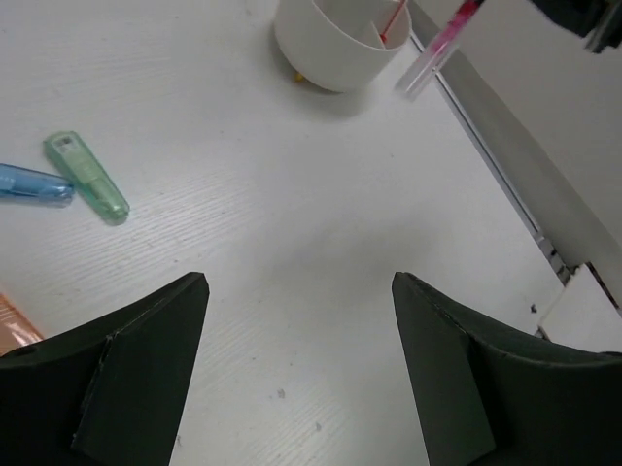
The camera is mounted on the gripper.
Depth of the cup @ (331, 53) from the viewer?
A: 30.2in
B: 16.0in
C: 57.1in
=> B
What's the distance to the pink pen @ (442, 45) from the camera position?
A: 8.5in
B: 1.9in
C: 3.2in
D: 5.2in
=> A
For my depth test, please say which of the surface at (52, 369) and the thin red pen @ (394, 17) is the farther object.
A: the surface at (52, 369)
B: the thin red pen @ (394, 17)
=> B
